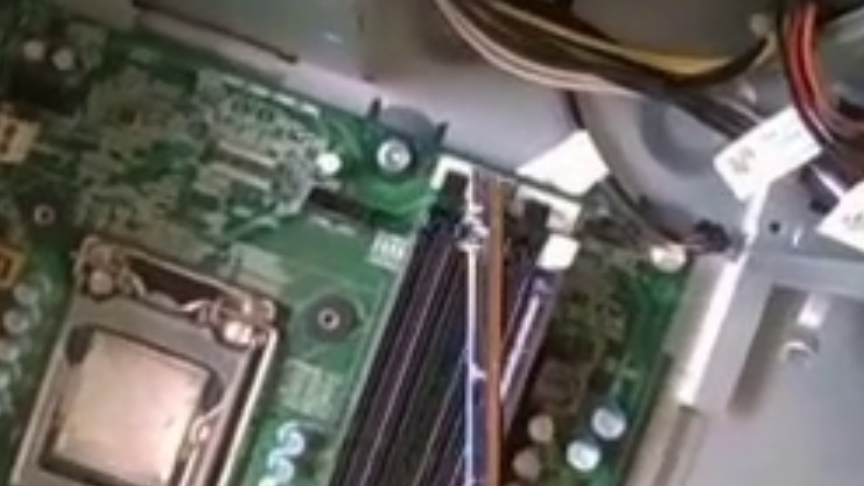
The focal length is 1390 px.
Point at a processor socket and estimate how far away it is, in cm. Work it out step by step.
Position in the image: (166, 351)
Edge pixels: (52, 367), (236, 434)
Apparent span = sqrt((236 - 52)^2 + (434 - 367)^2) = 196 px
True span: about 4.8 cm
Distance = focal length * true span / apparent span = 1390 * 4.8 / 196 = 34.0 cm
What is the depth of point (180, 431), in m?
0.339
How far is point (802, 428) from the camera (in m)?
0.360
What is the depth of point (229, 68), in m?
0.344
